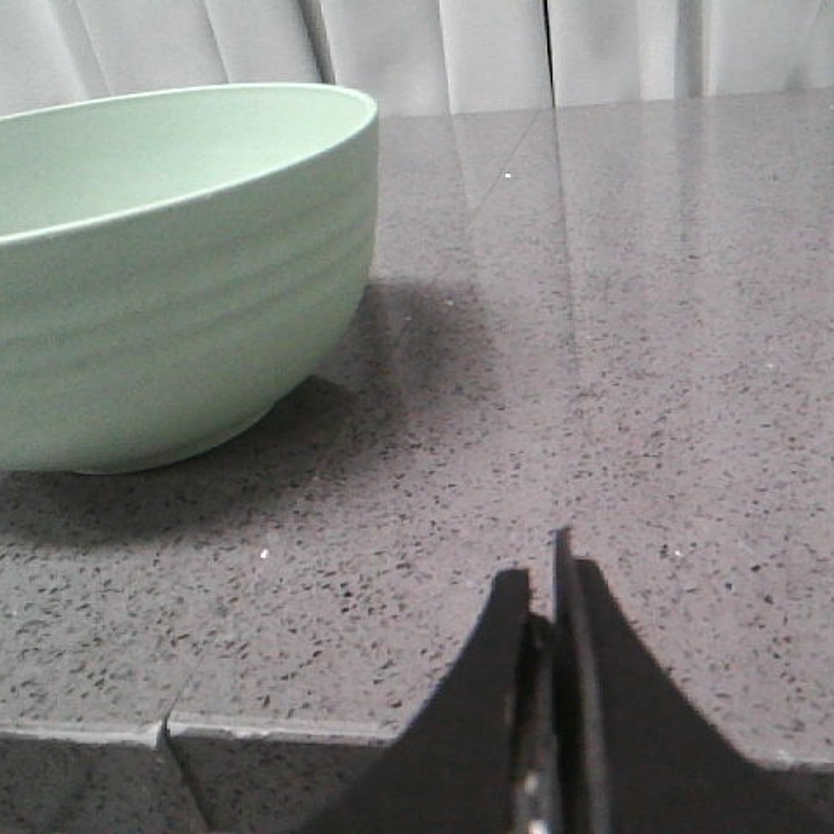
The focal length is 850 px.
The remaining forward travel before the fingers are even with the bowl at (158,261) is 11 centimetres.
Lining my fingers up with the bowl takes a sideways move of 10 centimetres left.
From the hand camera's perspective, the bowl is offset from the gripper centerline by 3 centimetres up.
